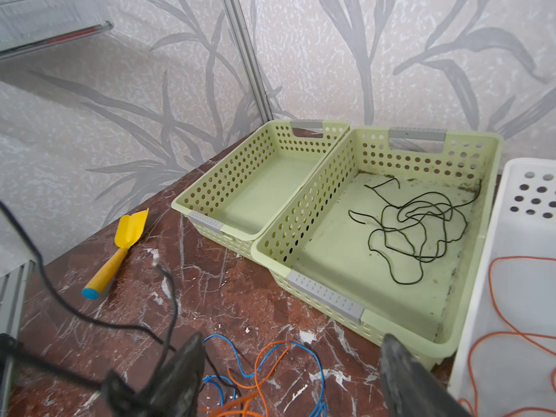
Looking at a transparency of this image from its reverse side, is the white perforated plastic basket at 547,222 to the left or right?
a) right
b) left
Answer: b) left
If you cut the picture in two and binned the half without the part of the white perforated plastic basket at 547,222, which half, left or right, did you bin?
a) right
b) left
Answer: b) left
